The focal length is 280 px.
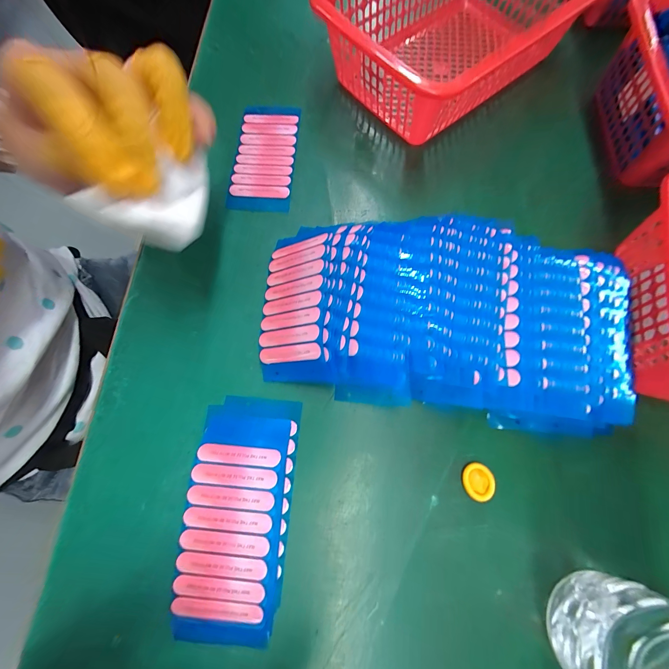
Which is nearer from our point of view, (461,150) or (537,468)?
(537,468)

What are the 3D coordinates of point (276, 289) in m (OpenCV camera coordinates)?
(-0.043, -0.033, 0.207)

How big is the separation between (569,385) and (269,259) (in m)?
0.218

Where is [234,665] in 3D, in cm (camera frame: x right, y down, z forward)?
(-5.7, 18.7, 16.0)

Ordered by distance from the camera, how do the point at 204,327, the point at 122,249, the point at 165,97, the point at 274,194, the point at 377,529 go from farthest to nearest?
the point at 122,249, the point at 274,194, the point at 204,327, the point at 377,529, the point at 165,97

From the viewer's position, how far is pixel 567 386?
0.170m

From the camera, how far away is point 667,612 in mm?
124

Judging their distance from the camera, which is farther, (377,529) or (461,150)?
(461,150)

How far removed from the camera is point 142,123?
13.8cm

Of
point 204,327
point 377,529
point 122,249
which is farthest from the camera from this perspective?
point 122,249

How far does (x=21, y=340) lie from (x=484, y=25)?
0.527 meters

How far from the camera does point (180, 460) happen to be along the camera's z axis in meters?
0.188

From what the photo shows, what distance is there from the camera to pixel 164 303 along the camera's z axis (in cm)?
21.8

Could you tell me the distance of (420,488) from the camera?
18.5cm

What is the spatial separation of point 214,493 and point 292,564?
2.61 inches

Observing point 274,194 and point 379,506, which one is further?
point 274,194

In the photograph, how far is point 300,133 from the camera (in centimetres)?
26.4

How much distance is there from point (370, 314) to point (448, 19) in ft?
1.129

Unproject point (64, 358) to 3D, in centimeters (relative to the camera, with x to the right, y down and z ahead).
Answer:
(-27.0, 2.4, 28.3)

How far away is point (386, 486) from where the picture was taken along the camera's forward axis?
187 millimetres

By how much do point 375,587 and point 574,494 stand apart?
0.140 metres

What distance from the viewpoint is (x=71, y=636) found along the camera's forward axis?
162 millimetres

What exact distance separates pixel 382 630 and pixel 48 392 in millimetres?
339
